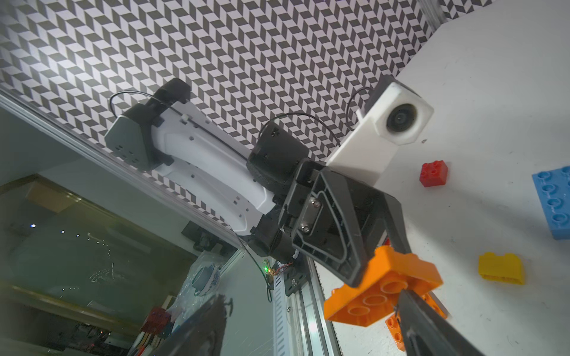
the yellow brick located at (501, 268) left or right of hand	Right.
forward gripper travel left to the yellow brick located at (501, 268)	76 mm.
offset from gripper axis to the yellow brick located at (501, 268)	188 mm right, then 61 mm down.
